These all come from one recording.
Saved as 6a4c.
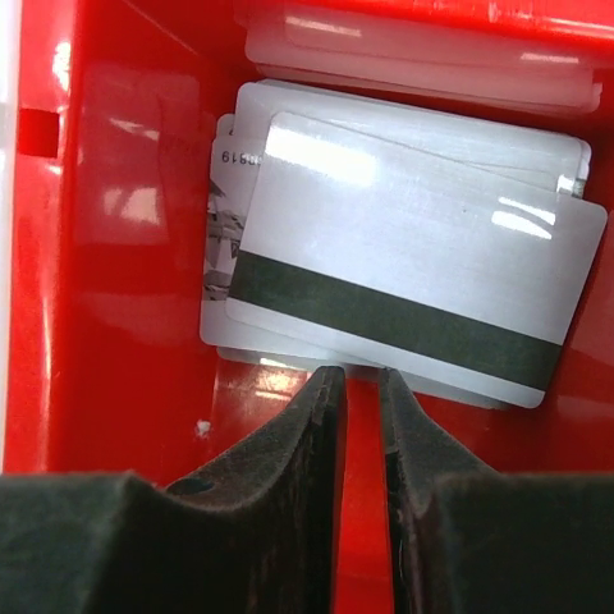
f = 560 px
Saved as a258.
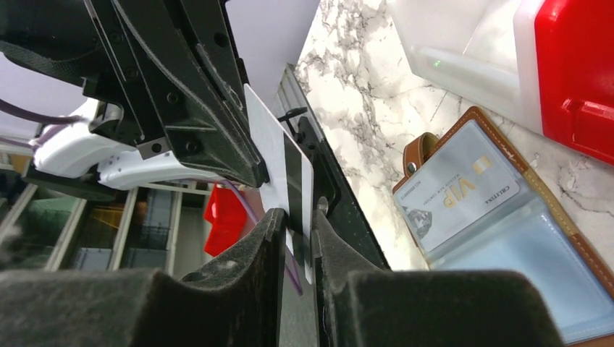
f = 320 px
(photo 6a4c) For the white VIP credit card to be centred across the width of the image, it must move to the left.
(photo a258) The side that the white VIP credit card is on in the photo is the right.
